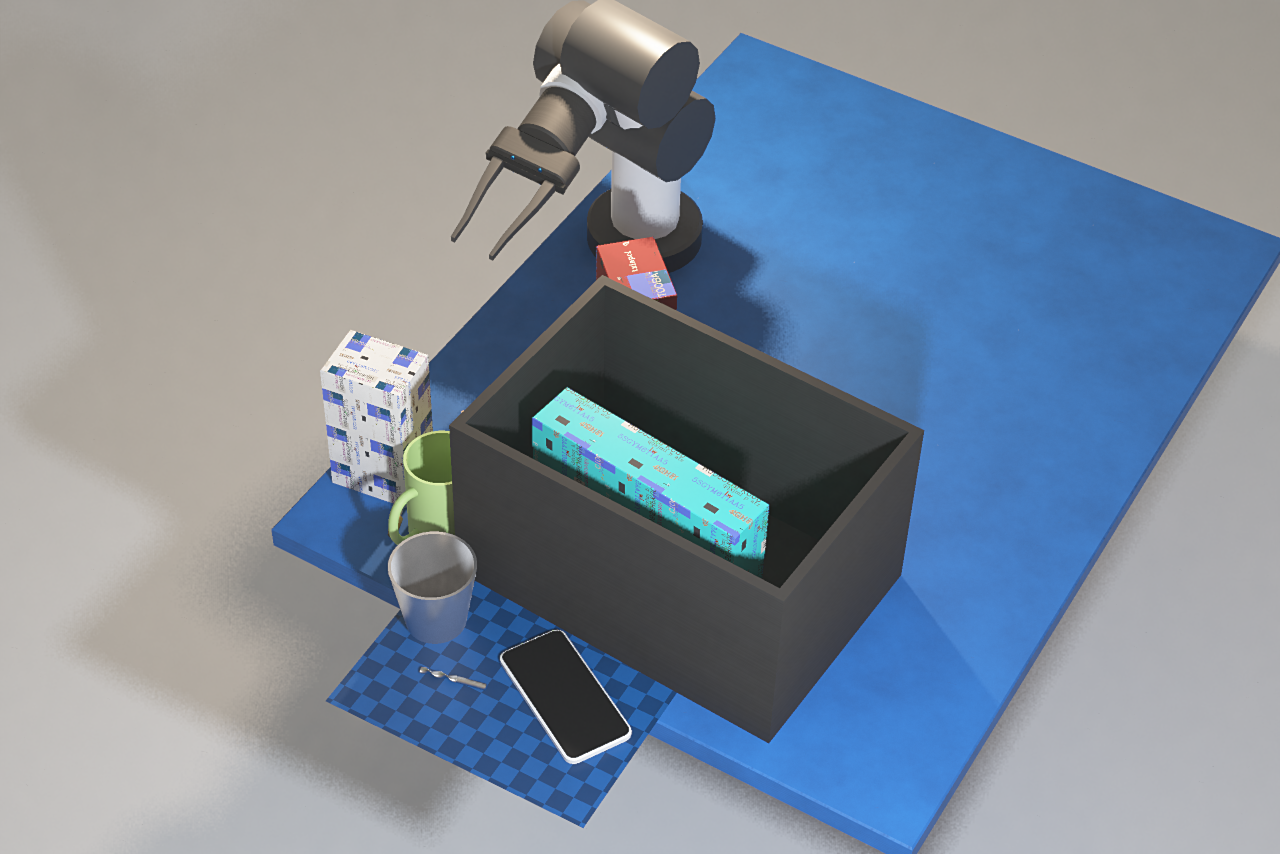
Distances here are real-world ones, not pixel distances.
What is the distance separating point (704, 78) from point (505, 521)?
2.920 feet

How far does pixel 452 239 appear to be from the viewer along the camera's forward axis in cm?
251.4

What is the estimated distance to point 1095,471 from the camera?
8.373ft

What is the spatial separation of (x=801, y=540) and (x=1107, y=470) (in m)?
0.354

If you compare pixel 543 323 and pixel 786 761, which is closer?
pixel 786 761

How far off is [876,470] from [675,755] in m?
0.832

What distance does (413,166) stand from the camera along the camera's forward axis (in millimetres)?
3849

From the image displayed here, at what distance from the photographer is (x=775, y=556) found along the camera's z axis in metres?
2.456

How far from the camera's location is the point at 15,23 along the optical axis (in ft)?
13.401

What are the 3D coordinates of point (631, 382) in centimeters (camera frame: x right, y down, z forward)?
(-0.9, -4.7, 249.2)

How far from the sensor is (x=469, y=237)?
373.4 centimetres

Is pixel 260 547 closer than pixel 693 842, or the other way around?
pixel 693 842

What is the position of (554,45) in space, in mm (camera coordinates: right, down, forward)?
(-94, -421, 2603)

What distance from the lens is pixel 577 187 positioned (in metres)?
3.822

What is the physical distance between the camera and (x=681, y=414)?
2.476 m

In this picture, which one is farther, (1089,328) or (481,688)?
(1089,328)

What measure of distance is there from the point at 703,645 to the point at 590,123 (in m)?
0.641

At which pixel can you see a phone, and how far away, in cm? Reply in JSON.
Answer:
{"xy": [565, 696], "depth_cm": 232.0}
